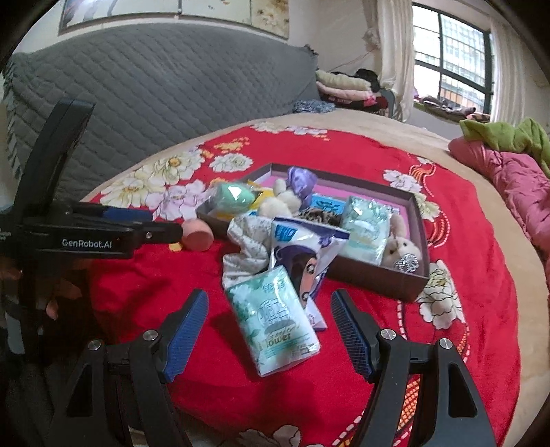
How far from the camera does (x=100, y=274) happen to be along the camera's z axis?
223 mm

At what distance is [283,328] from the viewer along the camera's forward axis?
0.486 feet

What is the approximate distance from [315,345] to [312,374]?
3.3 cm

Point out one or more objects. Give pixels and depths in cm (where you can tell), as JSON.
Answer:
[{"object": "bed", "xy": [481, 309]}, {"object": "box", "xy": [378, 275], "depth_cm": 19.3}]

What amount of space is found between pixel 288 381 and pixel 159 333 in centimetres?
12.1

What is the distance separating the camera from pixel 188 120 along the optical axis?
68.5 centimetres

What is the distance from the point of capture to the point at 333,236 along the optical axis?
19.2 centimetres

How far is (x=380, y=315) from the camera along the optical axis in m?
0.187

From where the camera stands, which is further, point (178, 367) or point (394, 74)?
point (394, 74)

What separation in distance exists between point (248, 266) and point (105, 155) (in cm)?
59.7

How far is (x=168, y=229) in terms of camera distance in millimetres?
165

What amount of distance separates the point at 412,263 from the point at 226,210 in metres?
0.234

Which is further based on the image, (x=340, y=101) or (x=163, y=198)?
(x=340, y=101)

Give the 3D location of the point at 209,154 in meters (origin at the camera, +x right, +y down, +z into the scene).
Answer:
(-0.167, -0.219, 0.525)

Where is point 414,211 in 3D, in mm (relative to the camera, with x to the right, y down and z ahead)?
(239, -41, 297)

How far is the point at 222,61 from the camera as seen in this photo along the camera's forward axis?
70.8 cm

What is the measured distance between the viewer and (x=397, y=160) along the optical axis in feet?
1.687
